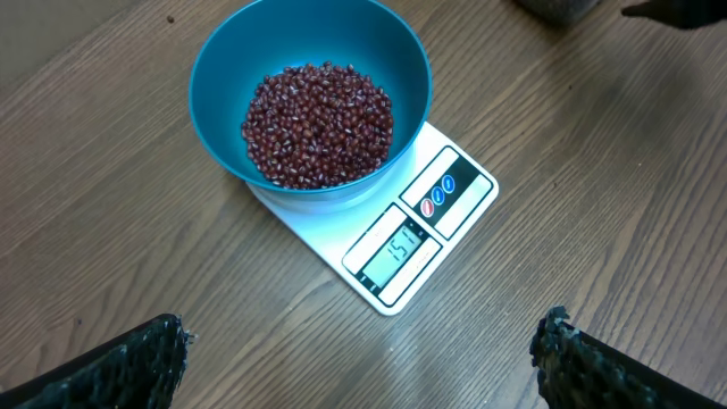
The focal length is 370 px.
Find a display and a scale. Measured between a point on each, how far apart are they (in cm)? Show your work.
Display: at (394, 253), depth ≈ 30.0 cm
Scale: at (384, 232), depth ≈ 30.3 cm
Offset across the image ≈ 1.9 cm
Depth offset = 30.3 − 30.0 = 0.3 cm
Total distance = √(offset across the image² + depth offset²) = √(1.9² + 0.3²) = 1.9 cm
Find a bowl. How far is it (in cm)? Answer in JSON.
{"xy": [284, 33], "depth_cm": 29.9}
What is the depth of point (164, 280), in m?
0.311
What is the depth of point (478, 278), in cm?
31.1
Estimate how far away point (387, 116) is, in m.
0.308
